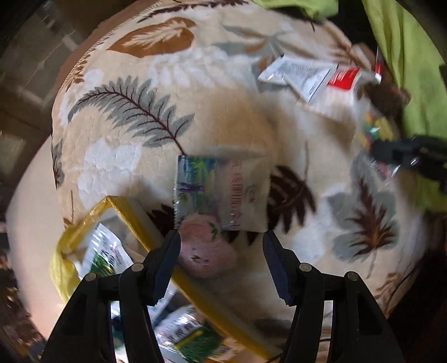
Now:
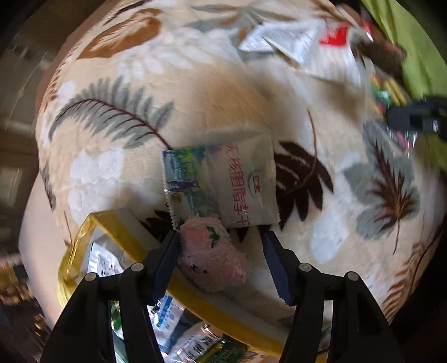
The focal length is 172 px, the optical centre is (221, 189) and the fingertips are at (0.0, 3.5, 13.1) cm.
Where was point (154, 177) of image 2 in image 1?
[166, 176]
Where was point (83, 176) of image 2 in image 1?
[99, 162]
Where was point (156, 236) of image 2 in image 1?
[158, 227]
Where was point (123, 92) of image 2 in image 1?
[150, 94]
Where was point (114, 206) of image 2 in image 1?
[124, 194]
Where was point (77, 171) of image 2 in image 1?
[93, 156]
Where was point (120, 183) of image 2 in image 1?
[134, 175]
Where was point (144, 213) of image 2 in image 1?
[151, 205]
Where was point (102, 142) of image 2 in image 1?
[123, 136]
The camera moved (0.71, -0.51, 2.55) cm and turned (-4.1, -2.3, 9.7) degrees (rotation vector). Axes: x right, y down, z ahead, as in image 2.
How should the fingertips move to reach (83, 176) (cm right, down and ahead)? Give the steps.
In image 1: (99, 162)
Lens distortion: too large to triangulate
Estimated depth ≈ 14.1 cm
Right of the camera ≈ -14.8 cm
Down from the camera ≈ -1.4 cm
From the fingertips = (right, down, depth) − fingertips = (-14.8, -1.4, 14.1) − (0.0, 3.5, 13.1) = (-14.8, -4.9, 1.0) cm
If I closed now, would that point be between the fingertips? no
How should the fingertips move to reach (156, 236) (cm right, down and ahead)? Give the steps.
In image 1: (158, 227)
Lens distortion: small
With the camera's turn undone = (158, 227) rotated by (4.1, 2.3, -9.7) degrees = (173, 223)
Parallax in x = 173 − 156 = 17 px
Pixels from centre = 173 − 221 = -48 px
Depth = (focal length × move right − pixels from centre × move ahead) / parallax = (172 × 0.71 − (-48) × 2.55) / 17 = (122.12 − (-122.4)) / 17 = 244.52 / 17 = 14.4 cm
Right of the camera ≈ -5.9 cm
Down from the camera ≈ 4.3 cm
From the fingertips = (right, down, depth) − fingertips = (-5.9, 4.3, 14.4) − (0.0, 3.5, 13.1) = (-5.9, 0.8, 1.3) cm
If I closed now, would that point be between the fingertips? no
